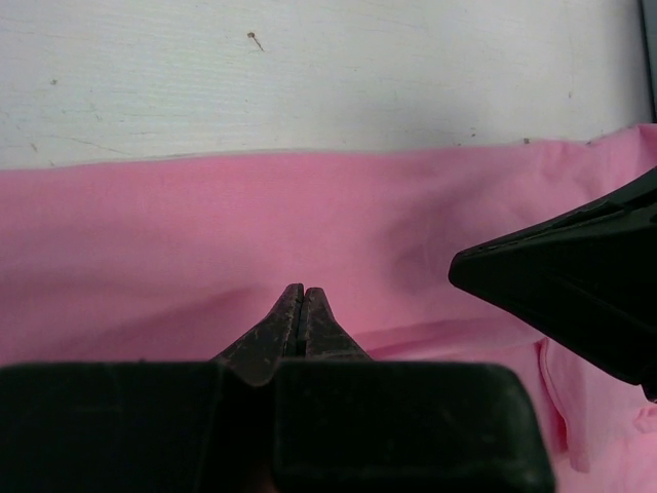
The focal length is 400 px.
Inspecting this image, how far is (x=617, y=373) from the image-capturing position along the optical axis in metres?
0.156

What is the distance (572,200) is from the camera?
0.317 meters

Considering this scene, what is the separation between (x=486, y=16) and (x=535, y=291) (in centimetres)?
21.3

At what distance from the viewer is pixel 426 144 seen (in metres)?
0.246

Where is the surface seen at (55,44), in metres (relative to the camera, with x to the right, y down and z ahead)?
(-0.103, -0.080, 0.155)

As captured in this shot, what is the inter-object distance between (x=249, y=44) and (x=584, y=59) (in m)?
0.302

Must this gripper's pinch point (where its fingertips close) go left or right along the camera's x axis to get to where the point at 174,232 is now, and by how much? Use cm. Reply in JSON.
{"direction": "left", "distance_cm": 5.8}

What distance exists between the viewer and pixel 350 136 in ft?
0.719

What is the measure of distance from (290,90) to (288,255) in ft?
0.272

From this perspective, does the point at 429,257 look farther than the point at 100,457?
Yes

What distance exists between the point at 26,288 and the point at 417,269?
0.186 metres

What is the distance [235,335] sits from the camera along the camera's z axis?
0.184 metres

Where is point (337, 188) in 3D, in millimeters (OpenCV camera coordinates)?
(9, -33, 213)

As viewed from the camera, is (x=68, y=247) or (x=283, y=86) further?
(x=283, y=86)

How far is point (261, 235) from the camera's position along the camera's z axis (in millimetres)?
192

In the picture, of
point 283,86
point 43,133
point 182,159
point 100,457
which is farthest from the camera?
point 283,86

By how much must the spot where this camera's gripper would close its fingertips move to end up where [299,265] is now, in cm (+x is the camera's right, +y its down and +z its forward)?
(-0.5, -0.9, 5.1)

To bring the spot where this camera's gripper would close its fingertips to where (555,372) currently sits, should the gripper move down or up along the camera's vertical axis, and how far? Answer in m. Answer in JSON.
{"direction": "down", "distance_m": 0.065}

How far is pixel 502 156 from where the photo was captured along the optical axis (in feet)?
0.919

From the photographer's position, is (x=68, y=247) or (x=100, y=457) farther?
(x=68, y=247)

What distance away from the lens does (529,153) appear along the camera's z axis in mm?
296

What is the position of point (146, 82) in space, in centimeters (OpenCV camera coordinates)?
(-7.4, -7.2, 17.1)

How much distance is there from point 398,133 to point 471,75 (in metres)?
0.081

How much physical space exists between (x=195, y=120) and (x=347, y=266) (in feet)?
0.335

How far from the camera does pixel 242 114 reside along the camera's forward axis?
0.625 ft

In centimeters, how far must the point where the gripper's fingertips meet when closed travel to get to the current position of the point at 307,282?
5.2

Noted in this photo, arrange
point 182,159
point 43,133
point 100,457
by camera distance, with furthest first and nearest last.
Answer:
point 182,159
point 43,133
point 100,457
